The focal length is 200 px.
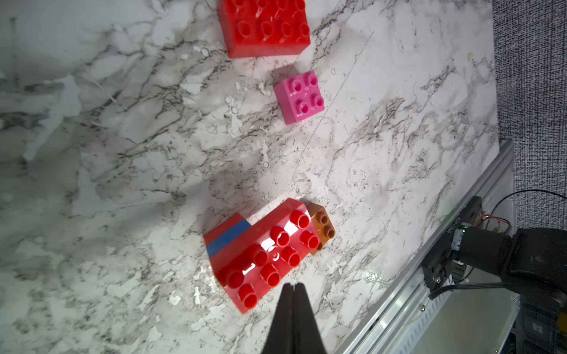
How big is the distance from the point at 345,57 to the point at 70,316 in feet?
0.898

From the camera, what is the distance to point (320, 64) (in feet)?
0.594

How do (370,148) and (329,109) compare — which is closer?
(329,109)

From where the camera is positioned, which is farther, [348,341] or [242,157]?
[348,341]

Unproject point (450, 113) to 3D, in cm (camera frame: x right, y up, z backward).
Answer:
(25.1, 9.8, -31.0)

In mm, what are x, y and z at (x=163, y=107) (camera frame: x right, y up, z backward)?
(-81, 44, -127)

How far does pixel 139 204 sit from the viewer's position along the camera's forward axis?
0.413 ft

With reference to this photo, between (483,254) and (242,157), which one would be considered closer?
(242,157)

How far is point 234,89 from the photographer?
14.7 cm

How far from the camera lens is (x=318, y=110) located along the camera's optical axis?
0.544 feet

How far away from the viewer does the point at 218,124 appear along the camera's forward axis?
0.144 metres

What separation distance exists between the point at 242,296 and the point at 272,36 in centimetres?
15.6

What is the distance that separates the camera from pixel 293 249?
0.125 meters

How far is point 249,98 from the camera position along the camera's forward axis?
15.3 centimetres

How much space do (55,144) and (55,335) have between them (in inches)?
4.02

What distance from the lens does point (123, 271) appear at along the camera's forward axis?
126 mm

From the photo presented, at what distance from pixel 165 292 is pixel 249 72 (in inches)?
6.37

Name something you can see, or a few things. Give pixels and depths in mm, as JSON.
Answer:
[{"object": "orange brick", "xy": [322, 226], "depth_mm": 180}]
